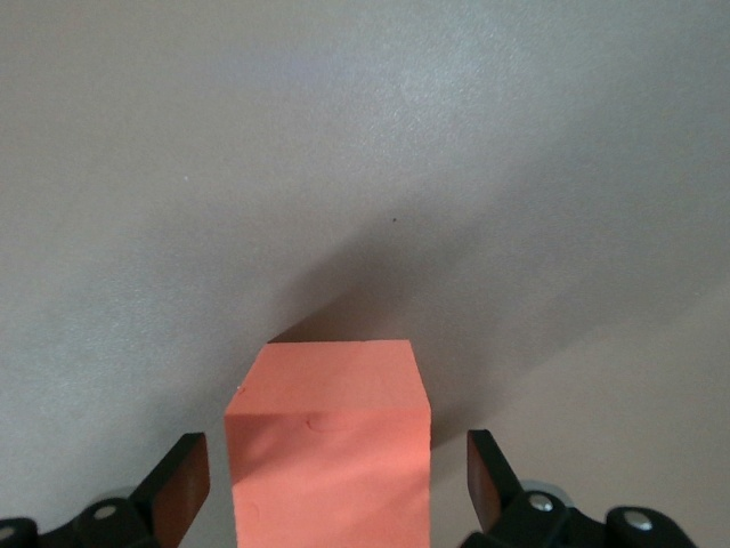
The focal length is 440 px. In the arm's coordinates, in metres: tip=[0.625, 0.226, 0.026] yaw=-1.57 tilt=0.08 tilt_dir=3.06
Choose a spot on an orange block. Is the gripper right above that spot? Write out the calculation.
Orange block: pixel (327, 419)
Going straight down, the gripper lands at: (338, 436)
Error right in the picture ≈ 0.000 m
Error up in the picture ≈ 0.027 m
Picture right, in the arm's axes = (cos(yaw), sin(yaw)) = (cos(-1.57), sin(-1.57)) = (0.001, -1.000)
Picture up, in the arm's axes = (-sin(yaw), cos(yaw)) = (1.000, 0.001)
Move = error right × picture right + error up × picture up = 0.000 × (0.001, -1.000) + 0.027 × (1.000, 0.001) = (0.027, 0.000) m
Target = tip + move = (0.625, 0.226) + (0.027, 0.000) = (0.652, 0.226) m
Distance to move = √(0.027² + 0.000²) = 0.027 m
Lined up (within 0.02 m)? 0.027 ≥ 0.02, so no
